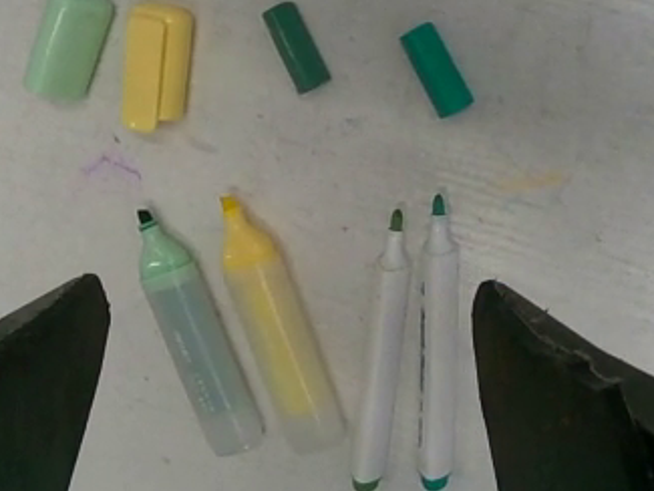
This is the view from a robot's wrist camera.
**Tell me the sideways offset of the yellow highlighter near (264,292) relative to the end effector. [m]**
Left 0.015 m

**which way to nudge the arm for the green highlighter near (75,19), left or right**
Left

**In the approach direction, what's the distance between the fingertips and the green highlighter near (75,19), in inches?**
Roughly 5.9 in

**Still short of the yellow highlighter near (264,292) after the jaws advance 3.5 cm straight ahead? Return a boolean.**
True

